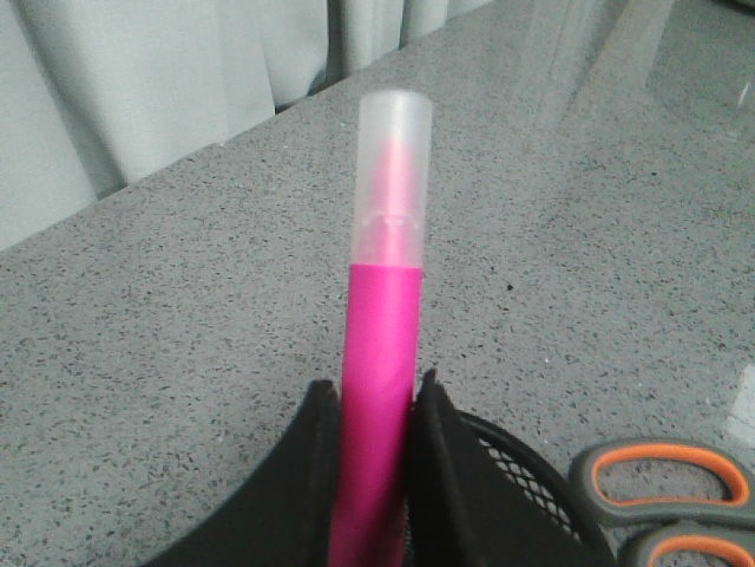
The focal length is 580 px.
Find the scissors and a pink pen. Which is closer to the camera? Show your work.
Scissors: at (716, 528), depth ~ 23.1 cm
Pink pen: at (368, 525), depth ~ 10.0 cm
Comparison: 10.0 < 23.1
Closer to the camera: pink pen
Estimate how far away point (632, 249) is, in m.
0.360
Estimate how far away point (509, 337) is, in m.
0.301
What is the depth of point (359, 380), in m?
0.103
